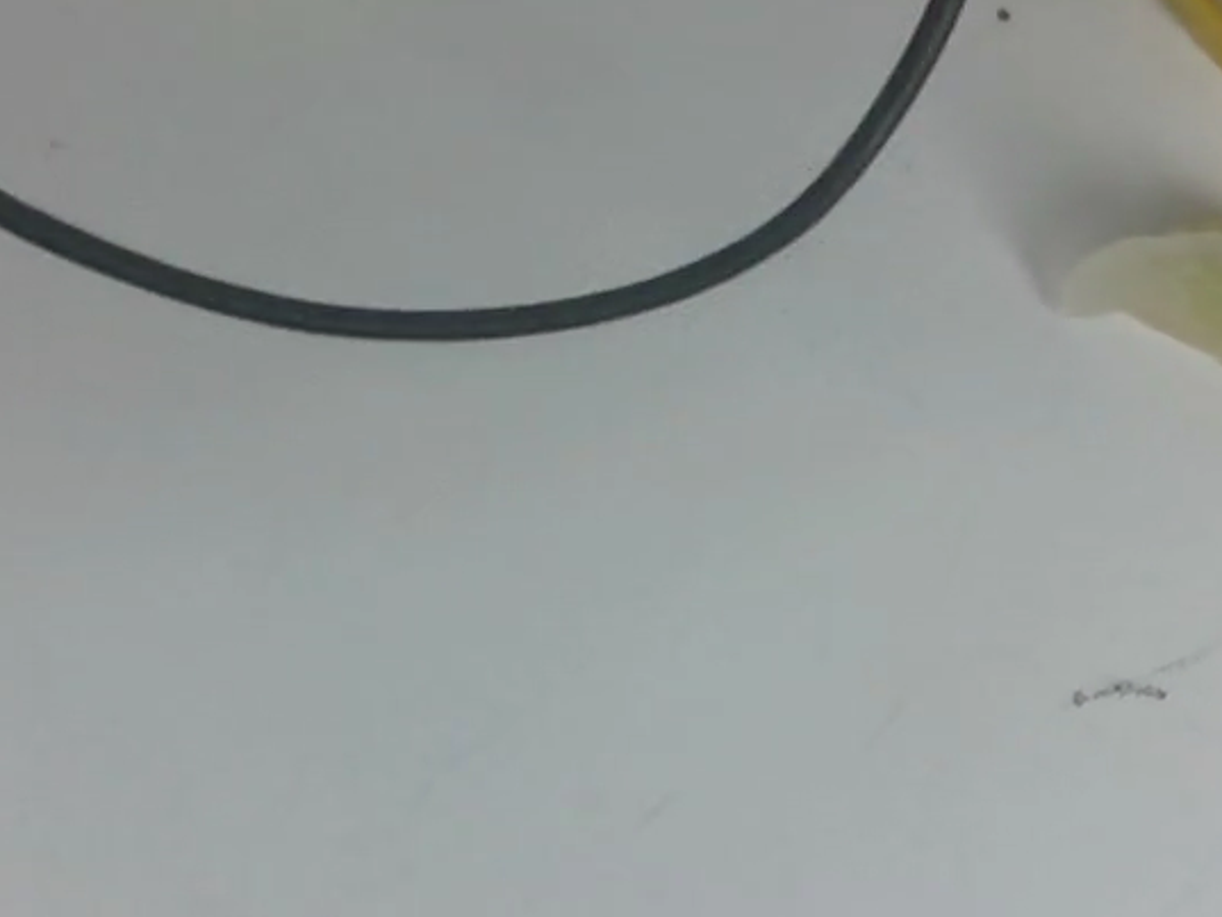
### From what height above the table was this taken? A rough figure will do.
approx. 14 inches

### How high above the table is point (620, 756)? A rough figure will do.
approx. 0 inches

